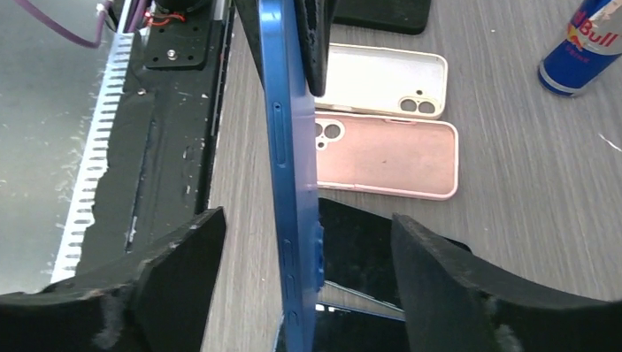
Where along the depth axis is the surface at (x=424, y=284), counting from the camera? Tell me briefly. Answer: The camera is separated from the surface at (x=424, y=284) by 11 cm.
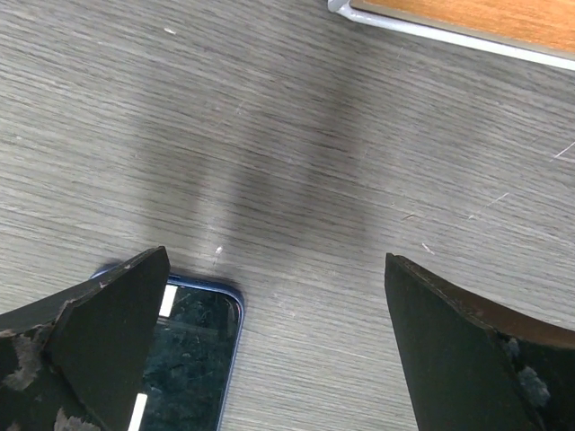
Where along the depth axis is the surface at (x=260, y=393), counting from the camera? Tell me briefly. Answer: The camera is separated from the surface at (x=260, y=393) by 20 cm.
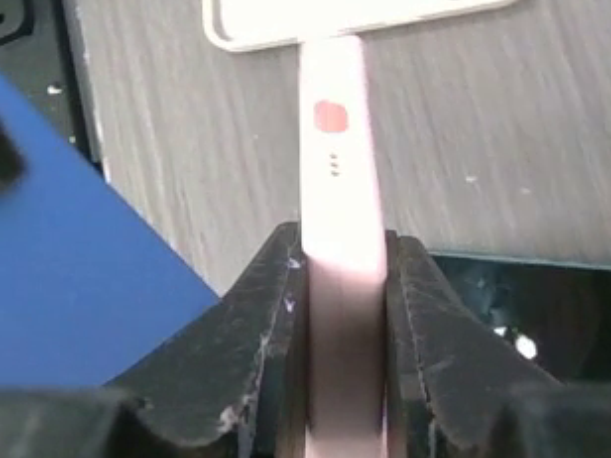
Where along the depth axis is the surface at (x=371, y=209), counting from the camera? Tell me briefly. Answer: The camera is separated from the surface at (x=371, y=209) by 13 cm.
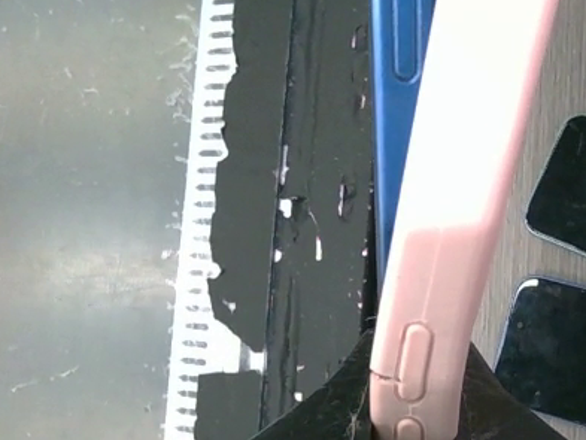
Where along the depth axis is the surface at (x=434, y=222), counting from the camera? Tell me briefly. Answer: The camera is separated from the surface at (x=434, y=222) by 7 cm.
